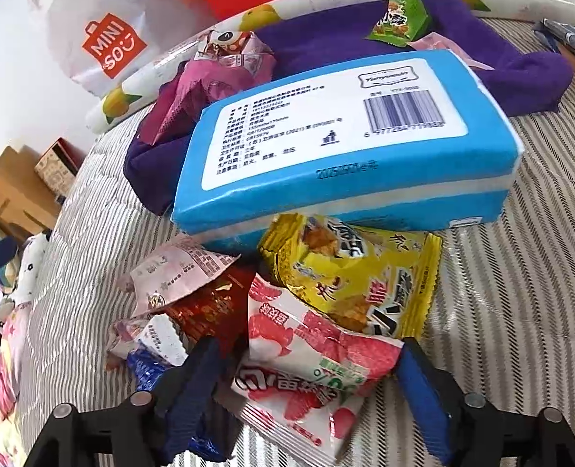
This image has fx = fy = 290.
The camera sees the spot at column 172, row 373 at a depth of 3 inches.
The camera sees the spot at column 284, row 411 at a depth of 4 inches.
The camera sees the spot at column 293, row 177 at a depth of 4 inches.
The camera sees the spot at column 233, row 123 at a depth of 6 inches.
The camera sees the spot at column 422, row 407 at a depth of 3 inches.
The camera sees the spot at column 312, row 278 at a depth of 4 inches.
